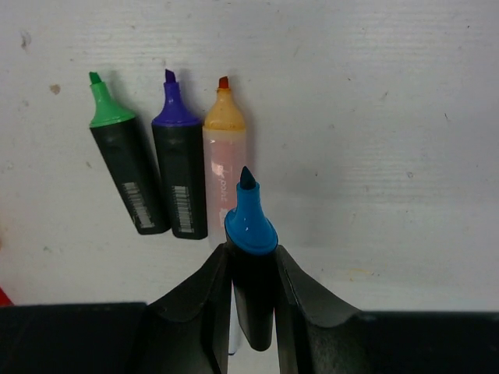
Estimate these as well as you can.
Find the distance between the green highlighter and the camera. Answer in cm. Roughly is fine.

Its depth is about 16 cm.

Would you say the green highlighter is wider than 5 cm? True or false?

false

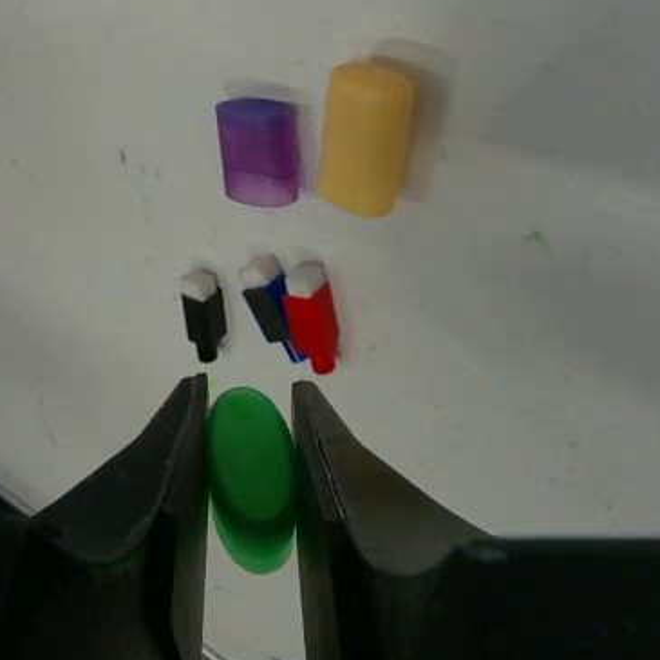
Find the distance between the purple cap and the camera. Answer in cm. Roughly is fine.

Its depth is about 22 cm.

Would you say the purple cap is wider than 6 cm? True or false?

false

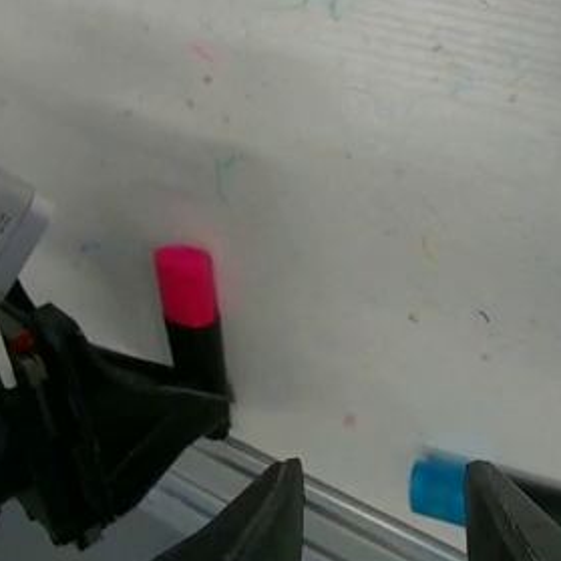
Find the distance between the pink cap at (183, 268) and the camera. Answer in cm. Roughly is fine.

Its depth is about 35 cm.

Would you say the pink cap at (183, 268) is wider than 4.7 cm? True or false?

false

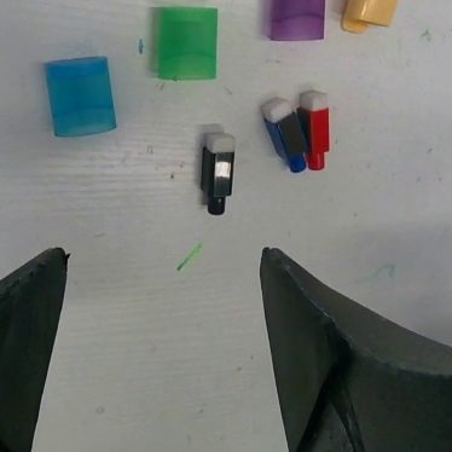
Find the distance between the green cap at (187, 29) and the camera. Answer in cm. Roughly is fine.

Its depth is about 20 cm.

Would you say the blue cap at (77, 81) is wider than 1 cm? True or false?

true

